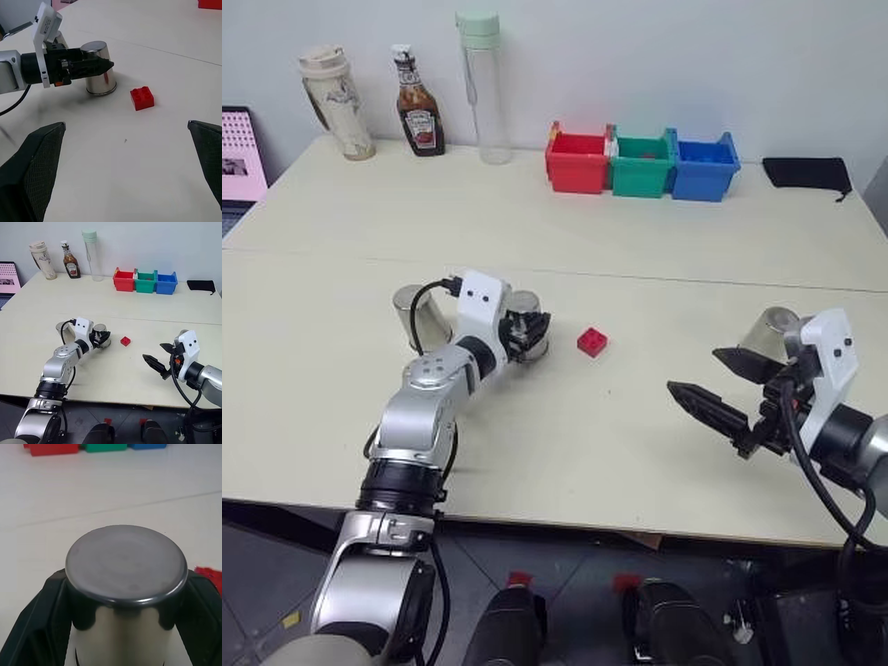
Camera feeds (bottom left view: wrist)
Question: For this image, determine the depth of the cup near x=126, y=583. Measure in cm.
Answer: That's 6 centimeters.

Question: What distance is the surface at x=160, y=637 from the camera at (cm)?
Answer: Roughly 8 centimeters from the viewpoint.

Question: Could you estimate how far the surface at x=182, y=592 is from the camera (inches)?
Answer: Maybe 3 inches.

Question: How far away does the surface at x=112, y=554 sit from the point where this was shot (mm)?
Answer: Its depth is about 73 millimeters.

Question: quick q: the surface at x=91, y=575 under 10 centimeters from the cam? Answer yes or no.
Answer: yes

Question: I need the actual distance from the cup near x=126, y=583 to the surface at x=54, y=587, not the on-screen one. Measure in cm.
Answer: Close to 3 centimeters.

